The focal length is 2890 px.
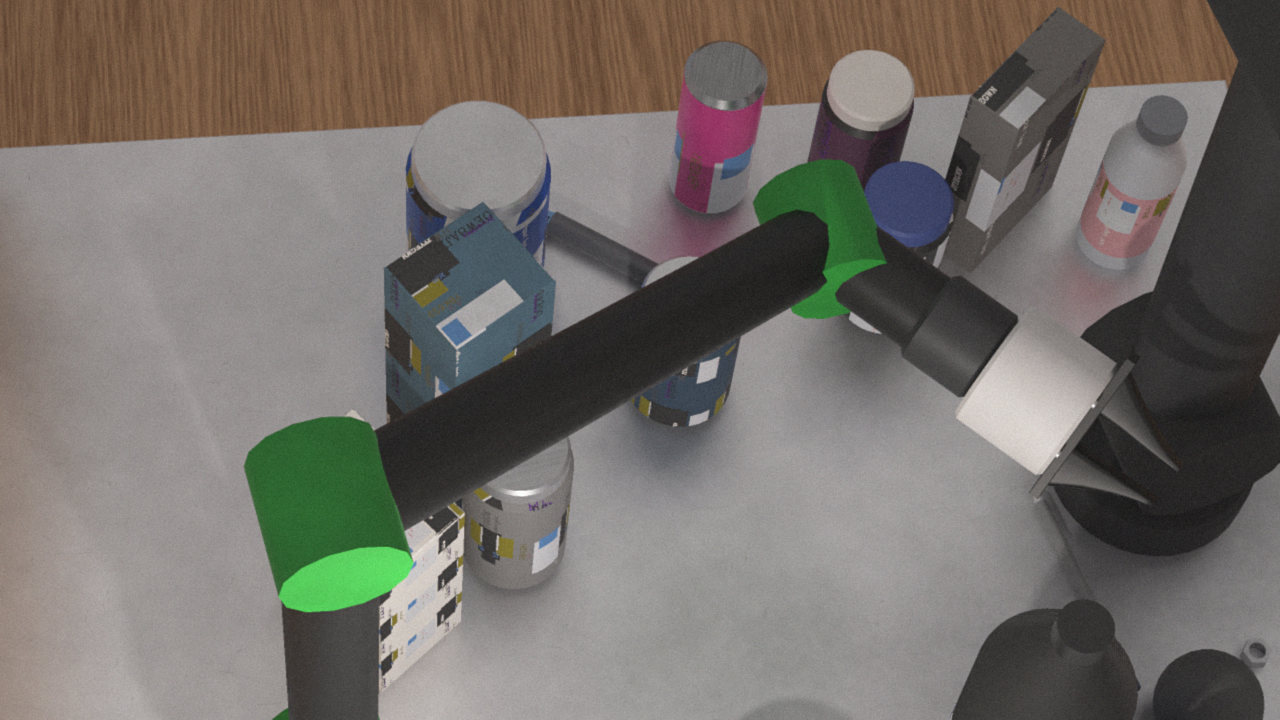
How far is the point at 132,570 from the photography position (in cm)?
178.2

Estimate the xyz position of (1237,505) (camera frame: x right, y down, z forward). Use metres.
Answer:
(0.376, 0.092, 1.819)

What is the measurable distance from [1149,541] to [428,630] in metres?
0.46

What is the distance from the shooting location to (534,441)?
1.36 metres

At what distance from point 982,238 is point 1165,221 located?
0.494ft

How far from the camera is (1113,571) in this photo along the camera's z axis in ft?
6.00

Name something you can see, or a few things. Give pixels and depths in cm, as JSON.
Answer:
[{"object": "box", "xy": [1017, 134], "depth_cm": 177.4}, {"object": "can", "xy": [717, 126], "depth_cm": 183.5}]

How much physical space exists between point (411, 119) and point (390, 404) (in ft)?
3.99

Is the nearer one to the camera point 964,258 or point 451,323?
point 451,323

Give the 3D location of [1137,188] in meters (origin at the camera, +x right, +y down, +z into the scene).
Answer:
(0.318, -0.110, 1.847)

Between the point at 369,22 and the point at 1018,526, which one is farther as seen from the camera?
the point at 369,22

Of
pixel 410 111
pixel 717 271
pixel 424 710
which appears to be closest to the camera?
pixel 717 271

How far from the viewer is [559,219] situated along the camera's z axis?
1904 millimetres

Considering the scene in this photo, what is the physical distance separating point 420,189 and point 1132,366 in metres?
0.47

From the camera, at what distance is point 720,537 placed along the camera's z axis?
1820 mm

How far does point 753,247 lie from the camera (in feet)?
4.98

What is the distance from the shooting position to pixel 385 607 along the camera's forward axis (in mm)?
1650

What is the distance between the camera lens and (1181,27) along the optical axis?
3.11 m
